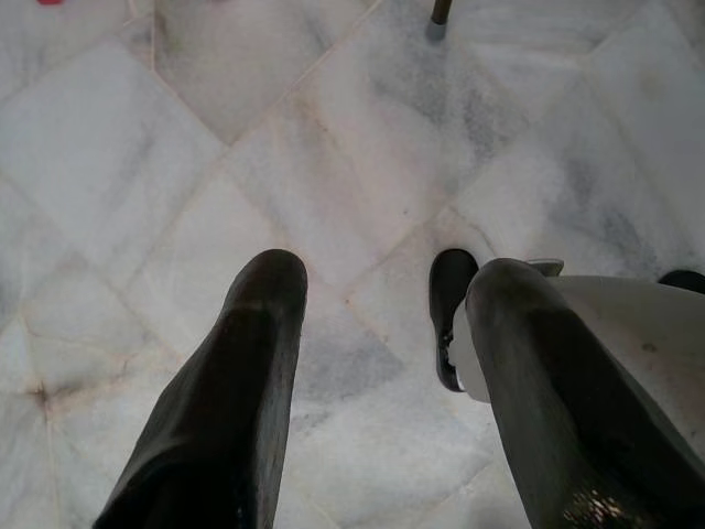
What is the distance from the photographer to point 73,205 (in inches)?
27.43

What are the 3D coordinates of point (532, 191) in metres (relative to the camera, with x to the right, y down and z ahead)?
(0.243, -0.100, 0.616)

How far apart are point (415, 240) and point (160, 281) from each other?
394mm

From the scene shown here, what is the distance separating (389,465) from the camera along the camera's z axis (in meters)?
0.656

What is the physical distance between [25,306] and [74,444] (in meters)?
0.238

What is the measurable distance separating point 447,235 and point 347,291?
16.4 centimetres

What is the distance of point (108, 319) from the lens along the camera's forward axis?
70.0cm

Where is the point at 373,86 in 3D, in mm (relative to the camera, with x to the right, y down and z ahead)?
(24, -251, 632)

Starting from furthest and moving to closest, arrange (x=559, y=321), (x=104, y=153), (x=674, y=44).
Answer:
(x=104, y=153), (x=674, y=44), (x=559, y=321)

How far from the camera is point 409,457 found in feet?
2.136

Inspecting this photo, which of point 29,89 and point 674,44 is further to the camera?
point 29,89

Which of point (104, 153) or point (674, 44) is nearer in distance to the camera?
point (674, 44)

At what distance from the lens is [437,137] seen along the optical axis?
24.65 inches

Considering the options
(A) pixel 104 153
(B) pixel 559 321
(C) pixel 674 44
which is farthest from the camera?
(A) pixel 104 153

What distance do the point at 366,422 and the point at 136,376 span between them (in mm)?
368

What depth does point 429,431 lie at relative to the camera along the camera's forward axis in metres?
0.645

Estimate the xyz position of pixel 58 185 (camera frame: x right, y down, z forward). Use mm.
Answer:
(-470, -123, 698)

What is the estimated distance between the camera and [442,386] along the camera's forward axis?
2.099 ft

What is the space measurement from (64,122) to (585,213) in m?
0.789

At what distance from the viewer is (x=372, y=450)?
657 millimetres

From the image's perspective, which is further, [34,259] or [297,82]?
[34,259]

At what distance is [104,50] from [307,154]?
1.173ft

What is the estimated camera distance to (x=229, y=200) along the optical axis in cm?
66.4
